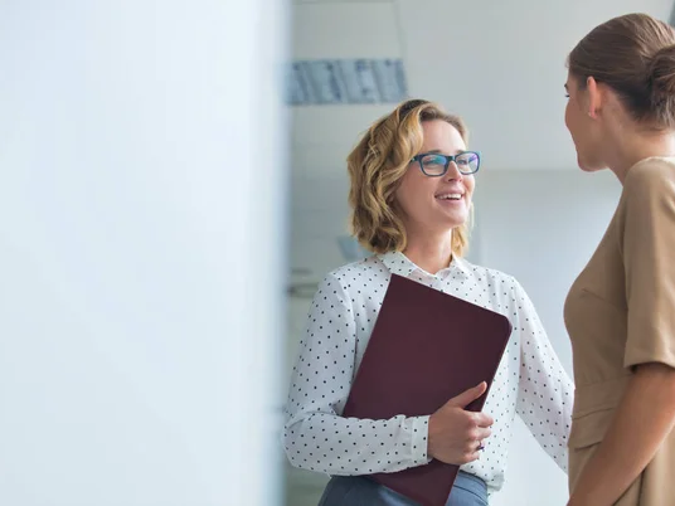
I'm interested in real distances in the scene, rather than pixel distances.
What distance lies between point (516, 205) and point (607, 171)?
17.8 inches

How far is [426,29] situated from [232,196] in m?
1.57

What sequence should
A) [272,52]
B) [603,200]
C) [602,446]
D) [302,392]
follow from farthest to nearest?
[603,200] → [272,52] → [302,392] → [602,446]

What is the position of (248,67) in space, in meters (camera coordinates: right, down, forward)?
(-0.28, -0.58, 2.69)

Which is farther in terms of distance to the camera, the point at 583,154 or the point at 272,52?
the point at 272,52

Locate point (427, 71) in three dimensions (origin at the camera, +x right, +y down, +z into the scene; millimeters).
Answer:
(402, -812, 3822)

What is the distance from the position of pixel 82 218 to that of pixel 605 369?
2.70 ft

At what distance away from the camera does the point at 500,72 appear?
12.4 ft

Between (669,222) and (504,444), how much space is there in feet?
2.09

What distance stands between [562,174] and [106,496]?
126 inches

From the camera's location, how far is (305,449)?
144cm

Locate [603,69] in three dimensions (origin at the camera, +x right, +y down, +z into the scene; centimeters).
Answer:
(36, -25, 117)

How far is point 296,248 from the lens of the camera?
13.3 feet

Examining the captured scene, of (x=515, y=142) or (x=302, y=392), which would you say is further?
(x=515, y=142)

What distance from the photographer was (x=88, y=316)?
1389mm

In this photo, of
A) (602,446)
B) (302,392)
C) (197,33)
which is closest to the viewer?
(602,446)

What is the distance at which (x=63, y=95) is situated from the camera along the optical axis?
4.24 ft

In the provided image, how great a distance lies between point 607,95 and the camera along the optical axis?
117 centimetres

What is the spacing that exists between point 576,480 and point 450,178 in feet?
2.19

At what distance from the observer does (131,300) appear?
159 centimetres

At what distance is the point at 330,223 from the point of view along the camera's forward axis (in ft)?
13.5

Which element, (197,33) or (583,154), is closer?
(583,154)

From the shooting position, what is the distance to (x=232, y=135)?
2.37 metres
